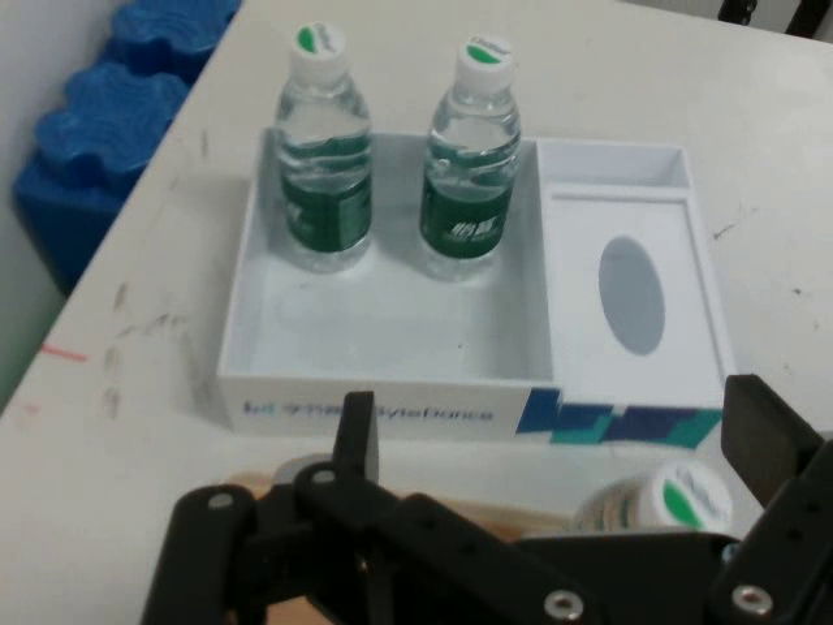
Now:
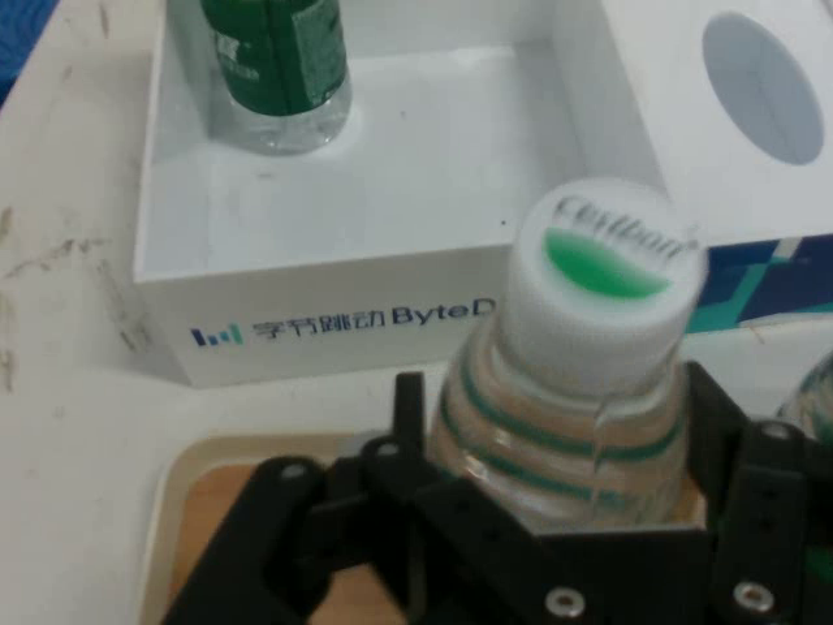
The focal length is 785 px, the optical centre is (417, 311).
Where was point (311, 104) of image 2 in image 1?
[343, 248]
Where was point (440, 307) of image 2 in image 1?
[403, 410]
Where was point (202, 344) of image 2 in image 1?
[248, 410]
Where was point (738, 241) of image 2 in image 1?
[590, 401]
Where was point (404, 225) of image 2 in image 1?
[392, 338]
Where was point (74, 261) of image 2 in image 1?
[166, 330]
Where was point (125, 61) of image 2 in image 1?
[215, 181]
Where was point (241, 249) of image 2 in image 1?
[280, 339]
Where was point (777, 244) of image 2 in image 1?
[612, 407]
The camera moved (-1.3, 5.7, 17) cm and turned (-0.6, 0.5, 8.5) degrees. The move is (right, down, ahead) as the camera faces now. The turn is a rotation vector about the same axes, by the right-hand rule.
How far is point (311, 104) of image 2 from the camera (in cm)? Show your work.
In image 1: (343, 248)
Lens distortion: small
Without the rotation = (343, 248) rotated by (0.6, -0.5, -8.5) degrees = (327, 252)
Parallax in y = 252 - 104 = 148 px
Pixels from centre = 252 - 311 = -59 px
Depth = (focal length · move down - pixels from centre · move ahead) / parallax = (785 · 5.7 - (-59) · 17) / 148 = (4474.5 - (-1003)) / 148 = 5477.5 / 148 = 37.0 cm
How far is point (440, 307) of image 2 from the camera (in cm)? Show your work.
In image 1: (403, 410)
Lens distortion: small
Without the rotation = (403, 410) rotated by (0.6, -0.5, -8.5) degrees = (410, 403)
Parallax in y = 403 - 307 = 96 px
Pixels from centre = 403 - 311 = 92 px
Depth = (focal length · move down - pixels from centre · move ahead) / parallax = (785 · 5.7 - 92 · 17) / 96 = (4474.5 - 1564) / 96 = 2910.5 / 96 = 30.3 cm
